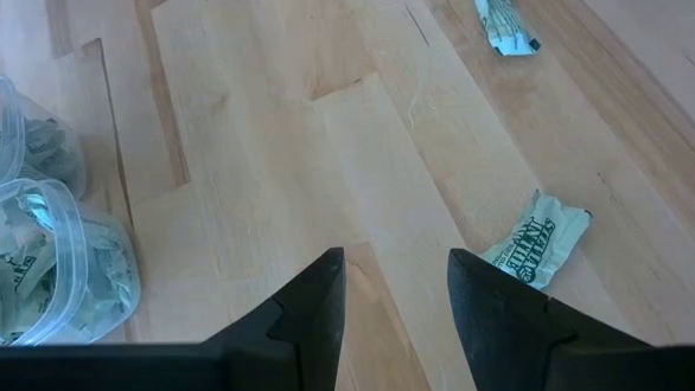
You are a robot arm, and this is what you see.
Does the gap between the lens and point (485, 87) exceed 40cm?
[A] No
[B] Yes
A
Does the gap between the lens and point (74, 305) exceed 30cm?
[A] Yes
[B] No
B
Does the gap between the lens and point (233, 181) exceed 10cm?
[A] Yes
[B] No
A
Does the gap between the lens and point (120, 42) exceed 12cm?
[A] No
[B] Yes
B
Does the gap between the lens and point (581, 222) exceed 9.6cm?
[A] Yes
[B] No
A
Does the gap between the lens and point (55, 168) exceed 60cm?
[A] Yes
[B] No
B
